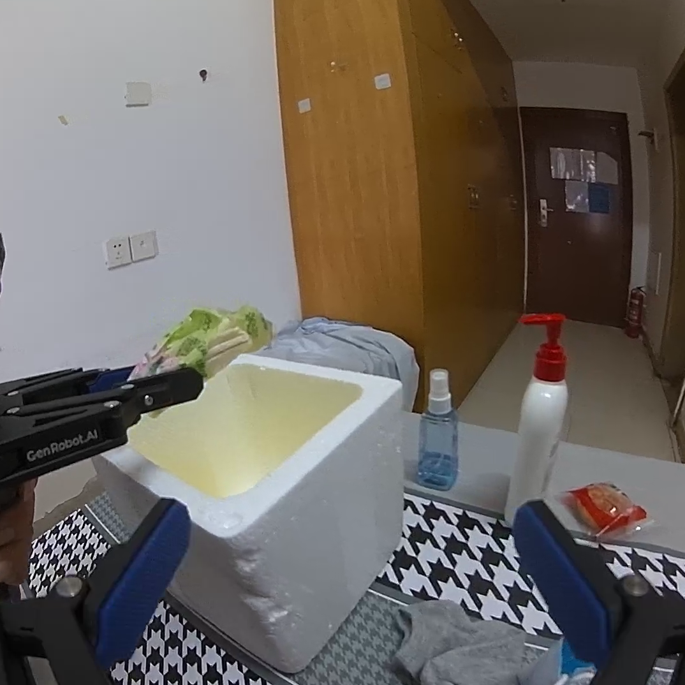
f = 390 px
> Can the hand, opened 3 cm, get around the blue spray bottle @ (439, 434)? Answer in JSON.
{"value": false}
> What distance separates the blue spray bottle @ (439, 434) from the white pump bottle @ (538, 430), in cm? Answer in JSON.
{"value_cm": 11.2}
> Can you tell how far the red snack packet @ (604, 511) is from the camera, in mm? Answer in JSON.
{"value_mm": 303}
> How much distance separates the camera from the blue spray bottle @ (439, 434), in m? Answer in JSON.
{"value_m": 0.381}
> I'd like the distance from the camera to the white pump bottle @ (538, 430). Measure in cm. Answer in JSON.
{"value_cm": 28.9}
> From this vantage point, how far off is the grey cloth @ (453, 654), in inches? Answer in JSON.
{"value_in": 7.9}
